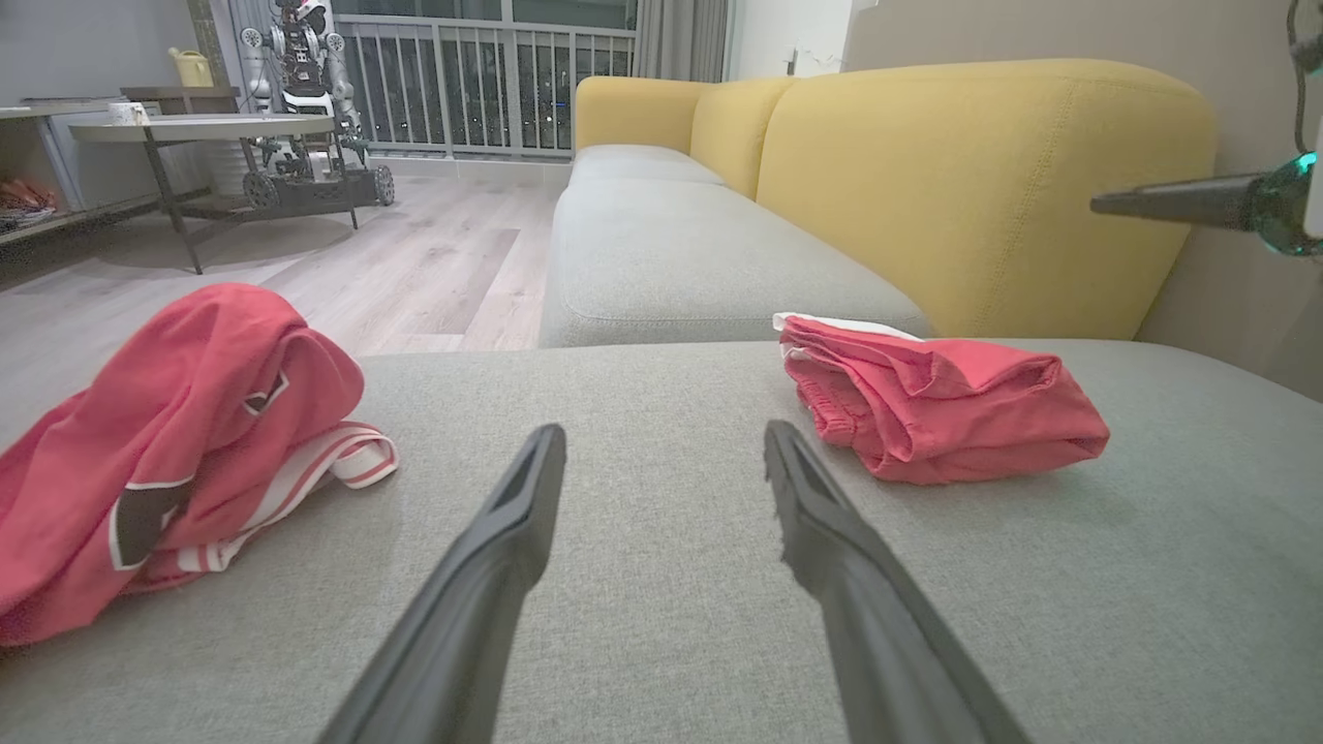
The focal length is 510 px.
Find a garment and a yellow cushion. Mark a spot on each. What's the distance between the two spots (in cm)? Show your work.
Garment: at (172, 461), depth: about 20.1 cm
Yellow cushion: at (737, 104), depth: about 185.7 cm
Gap across the image: about 108.8 cm
Depth gap = 185.7 - 20.1 = 165.6 cm
Straight-line distance = sqrt(gap across the image^2 + depth gap^2) = sqrt(108.8^2 + 165.6^2) = 198.1 cm
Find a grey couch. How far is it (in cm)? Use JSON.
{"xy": [1118, 575], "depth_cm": 25.5}
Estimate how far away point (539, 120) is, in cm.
361.6
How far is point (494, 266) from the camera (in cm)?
186.9
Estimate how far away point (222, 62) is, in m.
2.503
